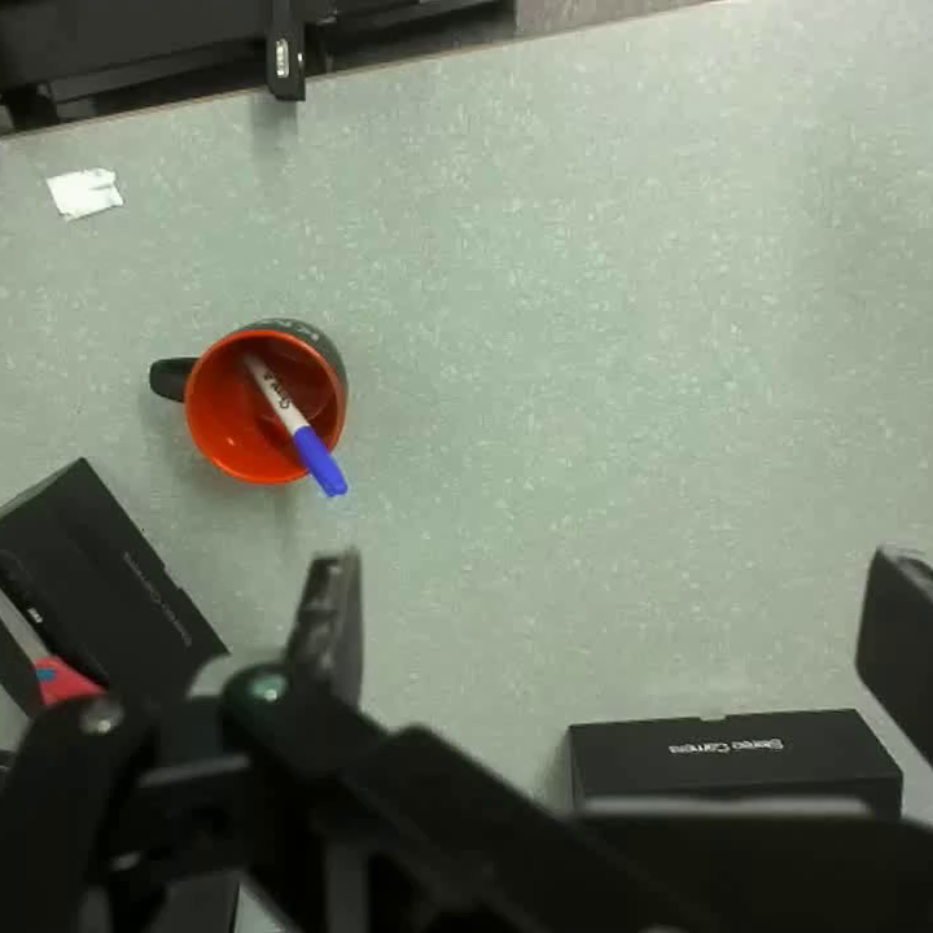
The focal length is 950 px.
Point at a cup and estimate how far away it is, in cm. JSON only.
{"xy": [239, 432], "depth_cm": 57.2}
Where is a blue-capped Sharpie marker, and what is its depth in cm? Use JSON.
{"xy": [312, 451], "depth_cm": 52.1}
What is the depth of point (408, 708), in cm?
68.2
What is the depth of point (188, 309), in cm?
59.6
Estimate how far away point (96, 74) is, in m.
0.558
